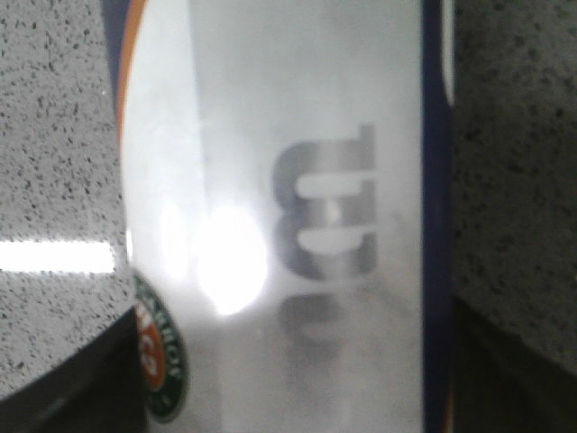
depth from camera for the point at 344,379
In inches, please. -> It's 3.1 in away.
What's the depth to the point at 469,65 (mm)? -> Somewhere near 125 mm.
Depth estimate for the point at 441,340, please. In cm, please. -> That's 8.8 cm.
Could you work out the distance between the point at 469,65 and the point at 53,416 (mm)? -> Roughly 126 mm.
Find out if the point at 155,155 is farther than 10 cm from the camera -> No.
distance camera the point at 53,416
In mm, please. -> Maybe 67 mm.
